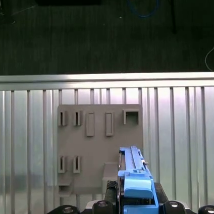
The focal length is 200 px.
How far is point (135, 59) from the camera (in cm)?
132.6
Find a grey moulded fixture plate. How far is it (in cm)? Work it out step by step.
Position in the image: (92, 134)
Endpoints: (100, 104), (100, 193)
Apparent size = 193 - 104 = 89 px
True size ≈ 21.5 cm
Distance from the camera = focal length * true size / apparent size = 200 * 21.5 / 89 = 48.3 cm
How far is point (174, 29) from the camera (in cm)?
133.3
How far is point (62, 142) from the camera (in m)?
0.484
